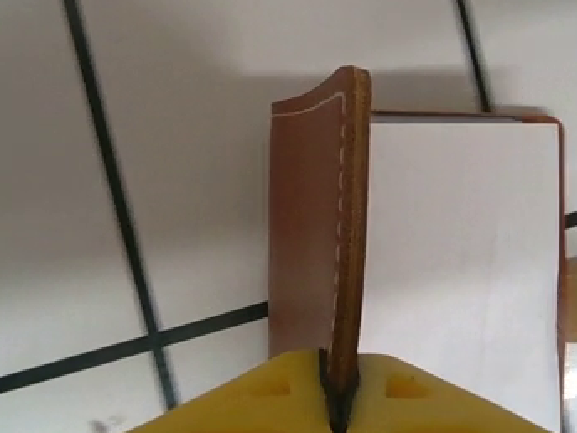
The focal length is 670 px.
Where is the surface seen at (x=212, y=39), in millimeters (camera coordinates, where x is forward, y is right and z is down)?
(167, -19, -45)

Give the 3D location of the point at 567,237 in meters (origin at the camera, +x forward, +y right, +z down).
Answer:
(0.183, 0.078, 0.006)

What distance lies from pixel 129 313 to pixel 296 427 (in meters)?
0.10

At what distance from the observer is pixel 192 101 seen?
168 mm

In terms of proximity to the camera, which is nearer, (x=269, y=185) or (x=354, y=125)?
(x=354, y=125)

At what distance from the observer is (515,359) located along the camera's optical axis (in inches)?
6.72

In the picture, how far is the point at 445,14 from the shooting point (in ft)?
0.57

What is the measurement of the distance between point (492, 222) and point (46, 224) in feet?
0.36

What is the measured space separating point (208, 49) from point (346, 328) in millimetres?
105

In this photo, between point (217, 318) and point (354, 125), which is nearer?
point (354, 125)

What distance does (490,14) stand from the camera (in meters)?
0.17

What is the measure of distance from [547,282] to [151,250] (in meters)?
0.10

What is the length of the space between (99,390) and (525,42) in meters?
0.14

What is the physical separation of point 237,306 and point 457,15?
9.7 cm

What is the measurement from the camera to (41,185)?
0.542 ft

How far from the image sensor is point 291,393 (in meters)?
0.08

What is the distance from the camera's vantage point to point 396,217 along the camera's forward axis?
0.534 feet

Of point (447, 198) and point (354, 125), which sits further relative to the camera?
point (447, 198)

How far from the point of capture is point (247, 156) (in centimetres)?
17.0

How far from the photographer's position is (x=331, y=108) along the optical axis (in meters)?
0.09

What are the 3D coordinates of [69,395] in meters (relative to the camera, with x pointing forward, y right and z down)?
(0.170, -0.053, 0.043)
